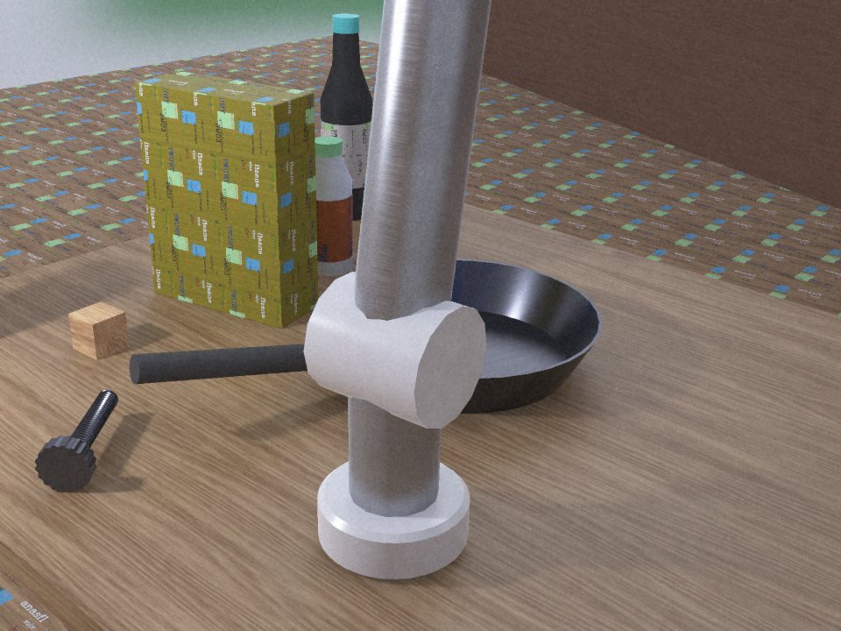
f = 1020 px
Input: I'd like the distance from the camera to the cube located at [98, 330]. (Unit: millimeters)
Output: 871
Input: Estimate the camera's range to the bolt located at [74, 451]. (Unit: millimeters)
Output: 688
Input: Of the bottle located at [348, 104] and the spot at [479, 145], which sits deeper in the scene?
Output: spot at [479, 145]
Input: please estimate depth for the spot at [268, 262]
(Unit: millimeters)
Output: 919
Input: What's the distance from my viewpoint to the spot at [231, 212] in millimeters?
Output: 919
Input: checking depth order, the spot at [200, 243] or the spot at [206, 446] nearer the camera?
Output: spot at [206, 446]
